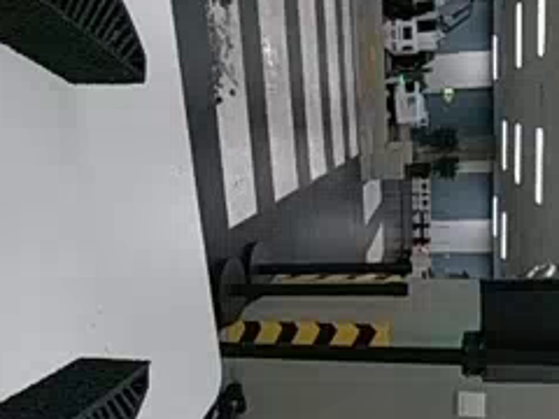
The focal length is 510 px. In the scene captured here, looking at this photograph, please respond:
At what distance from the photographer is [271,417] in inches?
100.15

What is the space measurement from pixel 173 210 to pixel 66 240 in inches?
6.77

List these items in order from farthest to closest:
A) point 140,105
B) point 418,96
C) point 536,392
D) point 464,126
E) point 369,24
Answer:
point 464,126 → point 418,96 → point 369,24 → point 536,392 → point 140,105

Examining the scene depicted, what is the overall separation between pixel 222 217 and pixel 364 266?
800 mm

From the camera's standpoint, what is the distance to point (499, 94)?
12741 millimetres

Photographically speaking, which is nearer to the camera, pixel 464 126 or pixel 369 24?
pixel 369 24

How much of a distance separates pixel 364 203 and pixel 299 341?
4569 millimetres

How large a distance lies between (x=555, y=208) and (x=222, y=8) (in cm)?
606.0

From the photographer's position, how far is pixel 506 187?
11.58 metres

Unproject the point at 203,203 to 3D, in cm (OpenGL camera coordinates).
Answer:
(-33.5, 2.6, -235.2)

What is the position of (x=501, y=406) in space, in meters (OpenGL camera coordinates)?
(1.017, -0.903, -2.194)

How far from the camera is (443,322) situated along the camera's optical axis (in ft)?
7.86

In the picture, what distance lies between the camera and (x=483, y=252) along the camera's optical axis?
13633 millimetres

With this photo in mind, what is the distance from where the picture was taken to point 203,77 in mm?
2380

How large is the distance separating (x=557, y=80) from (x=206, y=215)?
20.545 feet

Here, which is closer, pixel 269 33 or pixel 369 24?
pixel 269 33

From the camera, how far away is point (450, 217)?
13884 millimetres

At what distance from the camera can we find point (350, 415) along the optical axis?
7.931 feet

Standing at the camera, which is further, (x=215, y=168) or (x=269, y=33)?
(x=269, y=33)

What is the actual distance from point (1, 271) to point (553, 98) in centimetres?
798.1

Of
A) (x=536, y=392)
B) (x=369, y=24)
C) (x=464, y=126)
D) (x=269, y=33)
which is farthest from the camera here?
(x=464, y=126)

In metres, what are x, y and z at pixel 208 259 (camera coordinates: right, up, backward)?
(-0.318, -0.231, -2.368)

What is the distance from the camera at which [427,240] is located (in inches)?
552.01
